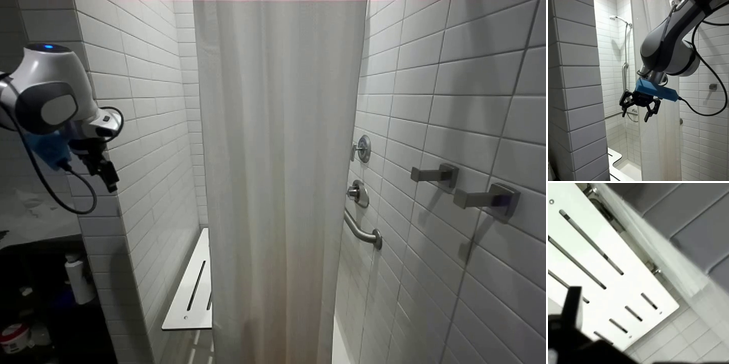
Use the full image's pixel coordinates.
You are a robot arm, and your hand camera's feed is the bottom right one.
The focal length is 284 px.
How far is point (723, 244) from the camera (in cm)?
31.6
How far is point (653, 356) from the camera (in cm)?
133.9
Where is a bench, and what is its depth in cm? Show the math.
Position in the image: (592, 259)
Opposite edges: (549, 297), (620, 236)
Size in the image = sqrt((620 - 549)**2 + (297 - 236)**2) = 94 px
True size ~ 34.5 cm
Distance = focal length * true size / size in the image = 284 * 34.5 / 94 = 104.2 cm
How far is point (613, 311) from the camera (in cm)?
121.4
